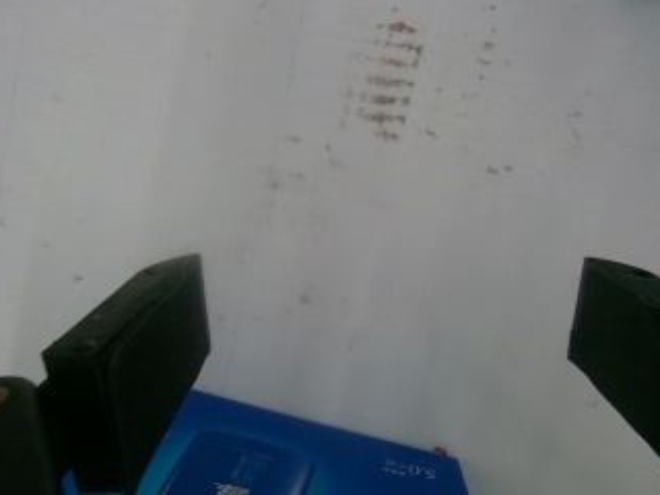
How far off is the surface at (302, 349) from whoever took this picture? Tell me briefly. -> The depth is 289 millimetres.
Depth to the surface at (170, 69), please. Tell me briefly. -> 285 millimetres.
Tell me if the surface at (262, 335) is beyond 200 millimetres from the camera. -> yes
In the actual world, the surface at (170, 69) is how far from the surface at (188, 361)? Tell me briefly. -> 250 millimetres
How far off is the surface at (465, 302) from the surface at (27, 244)? Tell me briefly. -> Looks like 288 millimetres.
Work out whether the surface at (46, 168) or the surface at (188, 361) is the more distant one. Tell me briefly. -> The surface at (46, 168) is the more distant one.
I want to know how far the surface at (465, 302) is from the camera. Tell me briefly. -> Estimated at 278 millimetres.
